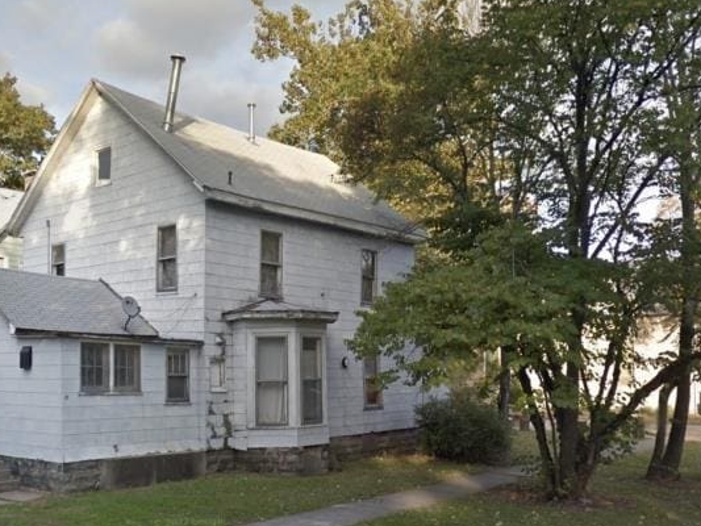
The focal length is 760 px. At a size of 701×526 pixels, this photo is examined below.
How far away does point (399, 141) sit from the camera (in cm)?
1491

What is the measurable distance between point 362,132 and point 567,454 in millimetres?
7397

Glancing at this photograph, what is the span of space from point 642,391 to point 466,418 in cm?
636

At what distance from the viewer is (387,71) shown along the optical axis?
1685cm

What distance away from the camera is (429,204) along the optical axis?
16262 millimetres

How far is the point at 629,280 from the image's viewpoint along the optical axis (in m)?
13.0

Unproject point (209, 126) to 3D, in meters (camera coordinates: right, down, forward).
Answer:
(-3.69, -3.56, 19.61)

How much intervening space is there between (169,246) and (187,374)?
290 centimetres

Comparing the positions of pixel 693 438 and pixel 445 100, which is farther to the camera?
pixel 693 438

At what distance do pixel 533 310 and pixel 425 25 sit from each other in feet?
23.6

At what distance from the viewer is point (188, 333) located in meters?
15.5

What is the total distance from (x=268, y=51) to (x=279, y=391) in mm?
19796

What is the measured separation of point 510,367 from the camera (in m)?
11.7

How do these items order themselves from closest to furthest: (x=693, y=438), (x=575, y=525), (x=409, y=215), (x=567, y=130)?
1. (x=575, y=525)
2. (x=567, y=130)
3. (x=409, y=215)
4. (x=693, y=438)

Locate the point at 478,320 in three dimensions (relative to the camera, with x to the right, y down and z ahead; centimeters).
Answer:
(179, 83, 1132)

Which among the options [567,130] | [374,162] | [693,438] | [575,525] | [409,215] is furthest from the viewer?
[693,438]

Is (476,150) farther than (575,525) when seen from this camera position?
Yes

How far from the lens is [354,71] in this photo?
71.7 ft

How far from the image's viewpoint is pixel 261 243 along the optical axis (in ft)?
55.6

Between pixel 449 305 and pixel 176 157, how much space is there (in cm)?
701

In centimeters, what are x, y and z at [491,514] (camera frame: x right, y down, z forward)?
(213, 391, 1221)

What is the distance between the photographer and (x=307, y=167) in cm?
2098

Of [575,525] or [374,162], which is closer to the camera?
[575,525]
